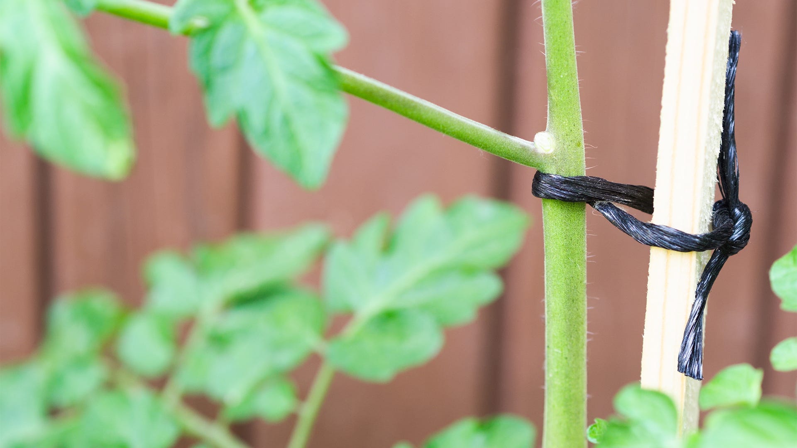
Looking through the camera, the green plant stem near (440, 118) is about 20 centimeters away.
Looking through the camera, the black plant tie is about 19 centimeters away.
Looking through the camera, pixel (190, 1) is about 21 centimeters away.
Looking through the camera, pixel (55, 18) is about 24 centimeters away.
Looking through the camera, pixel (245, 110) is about 21 centimeters away.
